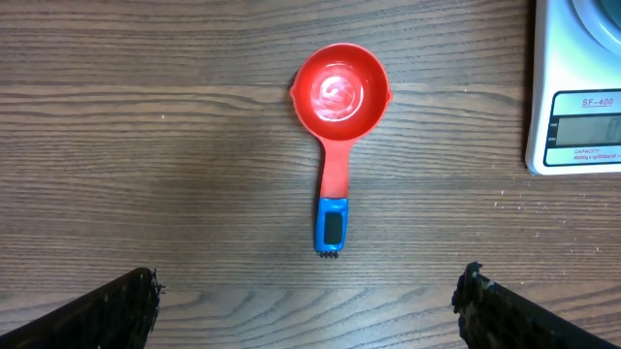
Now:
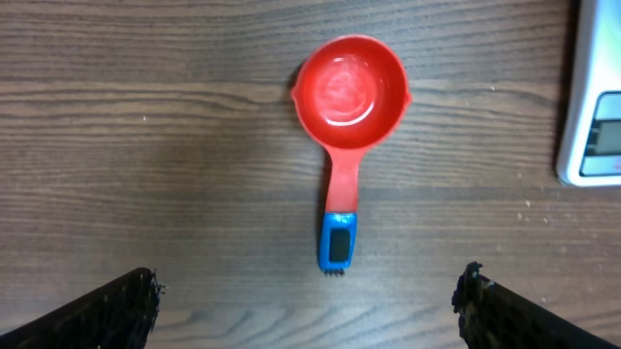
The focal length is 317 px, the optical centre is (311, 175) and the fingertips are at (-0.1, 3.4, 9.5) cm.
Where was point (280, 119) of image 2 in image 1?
[281, 117]
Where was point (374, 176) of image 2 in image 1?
[363, 168]
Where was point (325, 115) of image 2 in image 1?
[320, 113]
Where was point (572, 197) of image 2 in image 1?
[541, 186]
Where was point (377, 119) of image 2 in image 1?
[364, 115]
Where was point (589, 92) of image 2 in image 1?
[546, 92]
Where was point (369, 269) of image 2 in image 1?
[360, 252]
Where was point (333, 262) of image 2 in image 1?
[327, 244]
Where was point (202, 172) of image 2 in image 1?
[212, 163]
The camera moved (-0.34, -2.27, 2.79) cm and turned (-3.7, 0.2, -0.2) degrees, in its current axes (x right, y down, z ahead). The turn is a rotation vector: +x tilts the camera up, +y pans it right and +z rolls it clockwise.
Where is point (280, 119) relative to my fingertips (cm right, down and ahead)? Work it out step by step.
Match in image 1: (281, 117)
Lens distortion: small
Corrected for the turn = (281, 117) rotated by (3.7, -0.2, 0.2) degrees = (280, 95)
Parallax in y = 95 - 119 = -24 px
Pixels from centre = 95 - 175 = -80 px
Depth = (focal length × move down - pixels from centre × move ahead) / parallax = (317 × (-2.27) - (-80) × 2.79) / (-24) = (-719.59 - (-223.2)) / (-24) = -496.39 / (-24) = 20.7 cm
Right of the camera = (x - centre x) × depth / focal length = (280 - 311) × 20.7 / 317 = -2.0 cm
Down from the camera = (y - centre y) × depth / focal length = (119 - 175) × 20.7 / 317 = -3.7 cm
Offset = (right, down, depth) - fingertips = (-2.0, -3.7, 20.7) - (-0.1, 3.4, 9.5) = (-1.9, -7.1, 11.2) cm
Between the fingers? no
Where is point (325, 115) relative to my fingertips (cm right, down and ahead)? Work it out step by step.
Match in image 1: (320, 113)
Lens distortion: small
Corrected for the turn = (320, 113) rotated by (3.7, -0.2, 0.2) degrees = (319, 91)
Parallax in y = 91 - 115 = -24 px
Pixels from centre = 91 - 175 = -84 px
Depth = (focal length × move down - pixels from centre × move ahead) / parallax = (317 × (-2.27) - (-84) × 2.79) / (-24) = (-719.59 - (-234.36)) / (-24) = -485.23 / (-24) = 20.2 cm
Right of the camera = (x - centre x) × depth / focal length = (325 - 311) × 20.2 / 317 = 0.9 cm
Down from the camera = (y - centre y) × depth / focal length = (115 - 175) × 20.2 / 317 = -3.8 cm
Offset = (right, down, depth) - fingertips = (0.9, -3.8, 20.2) - (-0.1, 3.4, 9.5) = (1.0, -7.2, 10.7) cm
Between the fingers? no
